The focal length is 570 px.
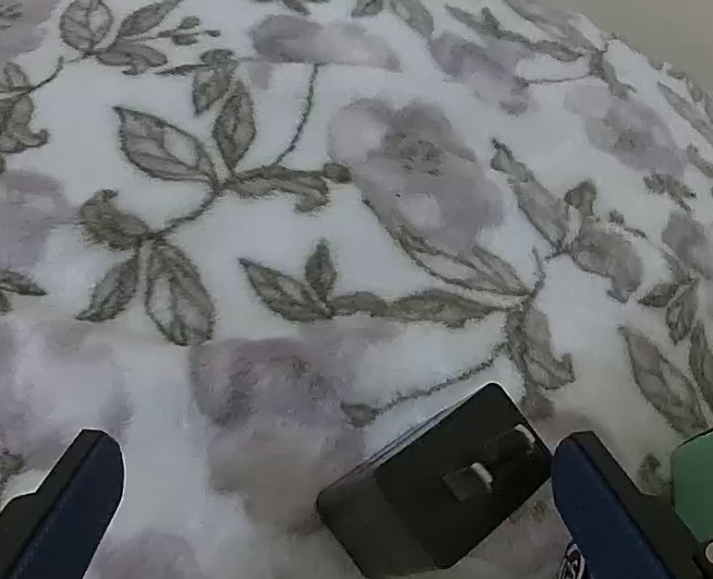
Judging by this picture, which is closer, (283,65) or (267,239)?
(267,239)

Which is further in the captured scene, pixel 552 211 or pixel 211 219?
pixel 552 211

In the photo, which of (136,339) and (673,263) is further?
(673,263)

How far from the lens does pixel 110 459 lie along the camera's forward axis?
0.106 metres

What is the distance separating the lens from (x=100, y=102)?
0.644 feet

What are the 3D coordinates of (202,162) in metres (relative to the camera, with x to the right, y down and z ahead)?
(-0.054, -0.045, 0.193)

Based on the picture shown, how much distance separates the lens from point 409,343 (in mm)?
178

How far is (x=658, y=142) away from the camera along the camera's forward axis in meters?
0.267

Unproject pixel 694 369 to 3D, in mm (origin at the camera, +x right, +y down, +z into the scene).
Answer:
(139, 33, 203)

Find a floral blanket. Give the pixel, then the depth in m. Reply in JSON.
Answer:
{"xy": [152, 201], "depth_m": 0.180}

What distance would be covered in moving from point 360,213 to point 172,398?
9.0 cm

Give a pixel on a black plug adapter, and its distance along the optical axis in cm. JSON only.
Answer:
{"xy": [434, 497], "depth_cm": 11.0}

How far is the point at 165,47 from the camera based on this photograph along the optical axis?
0.217m

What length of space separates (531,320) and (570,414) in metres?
0.036

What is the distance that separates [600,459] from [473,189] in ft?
0.449

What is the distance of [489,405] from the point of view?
12.2 cm

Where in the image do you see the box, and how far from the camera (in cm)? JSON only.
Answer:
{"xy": [706, 460], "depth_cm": 16.1}

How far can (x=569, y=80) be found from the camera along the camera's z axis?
0.887ft

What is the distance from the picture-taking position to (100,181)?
0.589 ft

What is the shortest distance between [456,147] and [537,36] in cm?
12.0
